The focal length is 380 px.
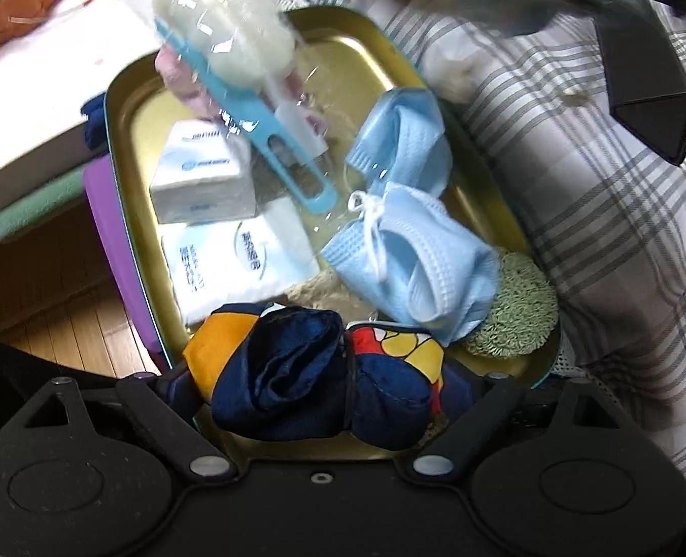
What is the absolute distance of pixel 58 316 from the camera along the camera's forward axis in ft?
1.437

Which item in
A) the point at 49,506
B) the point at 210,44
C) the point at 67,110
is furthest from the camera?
the point at 67,110

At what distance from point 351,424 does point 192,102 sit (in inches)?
7.24

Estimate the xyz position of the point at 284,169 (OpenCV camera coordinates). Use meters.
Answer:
(-0.028, -0.053, 0.178)

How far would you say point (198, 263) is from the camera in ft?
0.568

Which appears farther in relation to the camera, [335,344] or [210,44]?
[210,44]

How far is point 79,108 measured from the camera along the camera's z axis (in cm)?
23.6

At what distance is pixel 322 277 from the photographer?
175mm

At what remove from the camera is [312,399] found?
0.360 ft

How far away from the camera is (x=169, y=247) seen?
0.174 metres

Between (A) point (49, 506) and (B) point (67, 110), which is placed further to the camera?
(B) point (67, 110)

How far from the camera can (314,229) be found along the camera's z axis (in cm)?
18.8

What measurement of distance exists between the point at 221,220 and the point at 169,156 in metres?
0.045

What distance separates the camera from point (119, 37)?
0.868 feet

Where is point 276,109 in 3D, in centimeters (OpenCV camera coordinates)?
(-3.2, -8.3, 17.1)

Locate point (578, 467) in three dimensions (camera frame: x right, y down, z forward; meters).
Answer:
(0.044, 0.035, 0.054)

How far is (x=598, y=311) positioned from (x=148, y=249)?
0.252 m

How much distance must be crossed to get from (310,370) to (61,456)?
0.242ft

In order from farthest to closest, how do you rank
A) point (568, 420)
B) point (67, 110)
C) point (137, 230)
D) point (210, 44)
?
point (67, 110) > point (137, 230) > point (210, 44) > point (568, 420)

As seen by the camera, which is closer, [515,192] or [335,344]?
[335,344]

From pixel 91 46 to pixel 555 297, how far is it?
0.440 meters

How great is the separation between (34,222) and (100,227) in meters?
0.149

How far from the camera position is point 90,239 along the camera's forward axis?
1.529 ft
